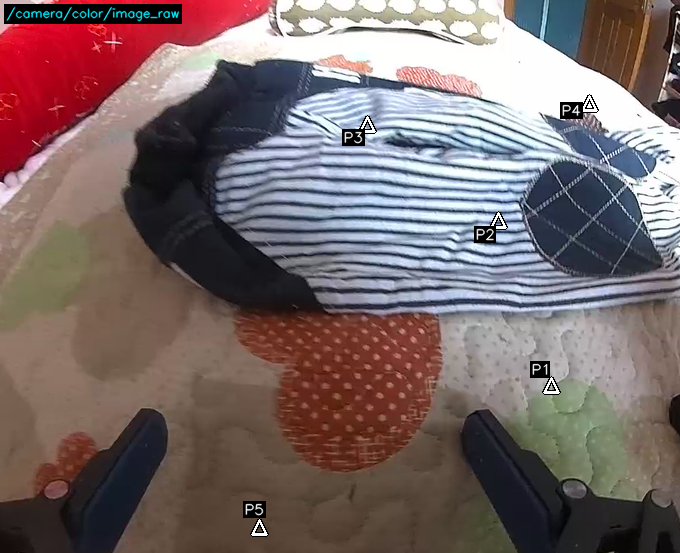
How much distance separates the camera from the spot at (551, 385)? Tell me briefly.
About 12.0 cm.
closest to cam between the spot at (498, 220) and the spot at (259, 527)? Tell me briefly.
The closer one is the spot at (259, 527).
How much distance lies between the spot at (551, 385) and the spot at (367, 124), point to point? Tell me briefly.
Roughly 17.5 cm.
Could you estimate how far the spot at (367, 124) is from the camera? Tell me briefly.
I'd estimate 20.9 cm.
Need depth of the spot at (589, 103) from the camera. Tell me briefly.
33.3 cm.
